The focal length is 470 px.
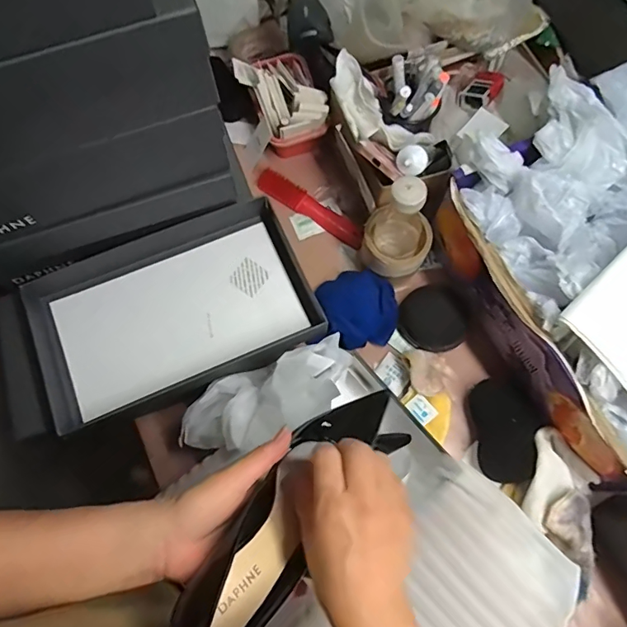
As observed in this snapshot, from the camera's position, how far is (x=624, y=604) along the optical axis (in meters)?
0.578

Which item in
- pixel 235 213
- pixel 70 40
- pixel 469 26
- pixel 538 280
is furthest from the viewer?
pixel 469 26

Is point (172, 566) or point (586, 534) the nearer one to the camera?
point (172, 566)

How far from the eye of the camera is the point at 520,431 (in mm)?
586

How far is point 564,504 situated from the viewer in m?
0.526

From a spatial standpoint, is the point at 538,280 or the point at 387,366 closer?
the point at 538,280

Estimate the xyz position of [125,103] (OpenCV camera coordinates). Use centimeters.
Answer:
(-15.9, -17.7, 40.1)

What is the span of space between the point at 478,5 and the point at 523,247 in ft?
1.176

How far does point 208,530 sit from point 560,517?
0.399 m

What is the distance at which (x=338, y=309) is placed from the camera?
0.650m

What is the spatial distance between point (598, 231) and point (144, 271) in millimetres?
539

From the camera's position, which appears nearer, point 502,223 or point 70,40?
point 70,40

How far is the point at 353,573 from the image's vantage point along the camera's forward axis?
311mm

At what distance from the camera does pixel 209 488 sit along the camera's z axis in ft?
1.150

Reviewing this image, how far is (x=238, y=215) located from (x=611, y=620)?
656 mm

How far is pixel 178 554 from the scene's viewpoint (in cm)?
33.8

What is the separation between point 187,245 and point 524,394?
459 mm

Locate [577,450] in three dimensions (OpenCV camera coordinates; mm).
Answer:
(309, 160, 553)

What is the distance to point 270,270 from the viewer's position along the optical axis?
0.590 m

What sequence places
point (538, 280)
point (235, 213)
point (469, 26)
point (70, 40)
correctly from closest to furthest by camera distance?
point (70, 40) → point (538, 280) → point (235, 213) → point (469, 26)

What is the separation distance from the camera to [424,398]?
604 mm

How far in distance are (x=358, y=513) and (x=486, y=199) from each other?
1.311 ft

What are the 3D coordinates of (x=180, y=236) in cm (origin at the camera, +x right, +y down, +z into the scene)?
(-16.3, -9.5, 58.1)
